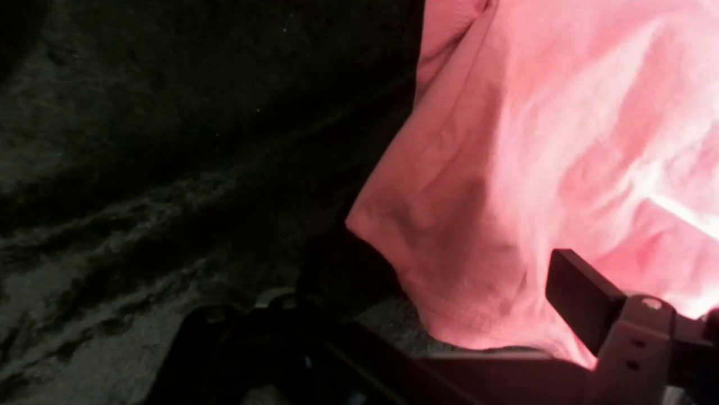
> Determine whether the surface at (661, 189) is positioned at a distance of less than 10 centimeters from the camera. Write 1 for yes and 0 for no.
0
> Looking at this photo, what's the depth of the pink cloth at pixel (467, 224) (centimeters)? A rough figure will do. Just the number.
17
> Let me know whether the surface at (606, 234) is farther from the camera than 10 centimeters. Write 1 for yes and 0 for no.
1
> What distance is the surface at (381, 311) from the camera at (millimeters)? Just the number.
198
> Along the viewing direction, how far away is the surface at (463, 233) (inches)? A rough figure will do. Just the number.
7
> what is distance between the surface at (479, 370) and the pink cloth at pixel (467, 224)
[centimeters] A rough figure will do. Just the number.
8
